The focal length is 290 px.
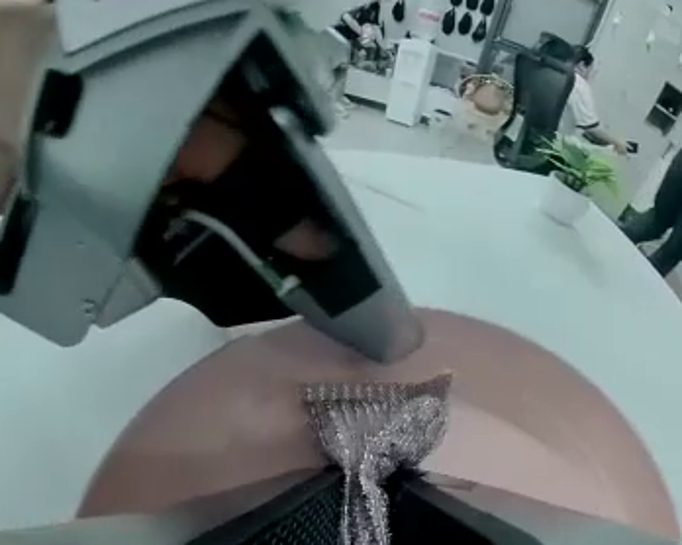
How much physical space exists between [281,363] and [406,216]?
0.589 feet

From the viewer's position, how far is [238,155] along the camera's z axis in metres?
0.08

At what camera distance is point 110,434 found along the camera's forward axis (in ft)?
0.34

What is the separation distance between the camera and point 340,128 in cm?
257.1

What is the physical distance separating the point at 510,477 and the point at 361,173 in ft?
0.93

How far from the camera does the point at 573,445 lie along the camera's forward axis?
10.4 cm

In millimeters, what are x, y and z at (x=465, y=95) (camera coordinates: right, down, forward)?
(1086, -1656, 2417)

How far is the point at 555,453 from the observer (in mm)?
106

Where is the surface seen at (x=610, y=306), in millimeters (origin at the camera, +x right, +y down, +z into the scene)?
(244, 22, 205)

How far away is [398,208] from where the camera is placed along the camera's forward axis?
0.26 metres

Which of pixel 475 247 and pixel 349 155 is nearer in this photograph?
pixel 475 247

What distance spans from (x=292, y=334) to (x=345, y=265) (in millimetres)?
39

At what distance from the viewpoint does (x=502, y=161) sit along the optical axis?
5.405 feet

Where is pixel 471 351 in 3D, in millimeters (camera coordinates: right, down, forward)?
(62, 37, 129)

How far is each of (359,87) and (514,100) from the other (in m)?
2.06

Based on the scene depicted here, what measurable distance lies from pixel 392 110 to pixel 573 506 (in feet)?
10.99

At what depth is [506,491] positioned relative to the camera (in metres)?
0.10

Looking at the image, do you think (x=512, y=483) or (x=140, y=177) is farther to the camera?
(x=512, y=483)

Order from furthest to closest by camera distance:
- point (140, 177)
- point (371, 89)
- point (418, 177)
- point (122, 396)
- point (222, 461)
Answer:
point (371, 89), point (418, 177), point (122, 396), point (222, 461), point (140, 177)

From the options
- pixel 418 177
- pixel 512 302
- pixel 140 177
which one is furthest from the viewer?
pixel 418 177

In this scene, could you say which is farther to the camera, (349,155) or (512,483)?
(349,155)

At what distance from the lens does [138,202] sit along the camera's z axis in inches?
2.93

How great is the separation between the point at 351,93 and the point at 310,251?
370.6cm
